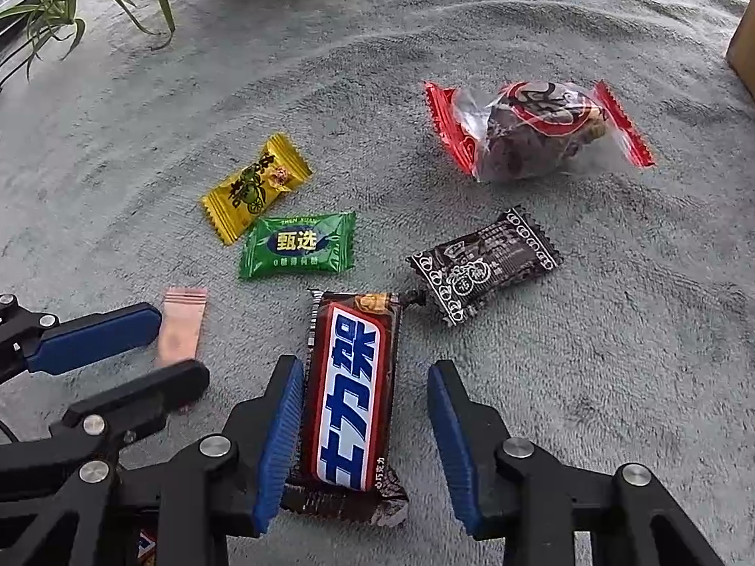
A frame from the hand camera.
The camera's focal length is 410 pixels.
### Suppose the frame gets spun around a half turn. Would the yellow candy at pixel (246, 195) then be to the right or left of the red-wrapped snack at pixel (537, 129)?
Right.

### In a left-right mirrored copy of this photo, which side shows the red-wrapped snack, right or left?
Left.

